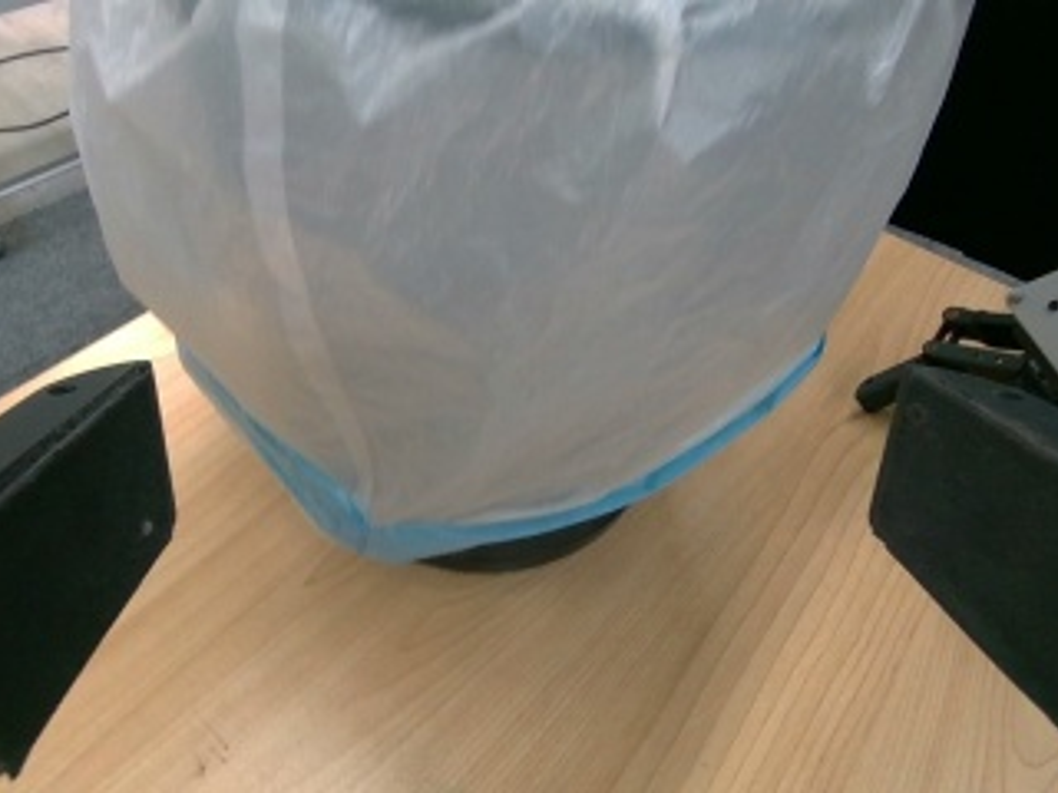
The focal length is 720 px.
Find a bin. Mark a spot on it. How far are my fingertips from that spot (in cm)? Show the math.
Where the fingertips would meet: at (540, 409), depth ≈ 11.2 cm
Bin: at (504, 249), depth ≈ 13.9 cm
Forward = object depth - fingertip depth = 13.9 - 11.2 = 2.7 cm
Right of the fingertips ≈ -0.4 cm
Down from the fingertips ≈ -3.1 cm
Distance = sqrt(forward^2 + right^2 + down^2) = sqrt(2.7^2 + (-0.4)^2 + (-3.1)^2) = 4.1 cm
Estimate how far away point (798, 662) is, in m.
0.329
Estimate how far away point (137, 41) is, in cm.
14.4
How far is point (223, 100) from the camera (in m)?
0.135
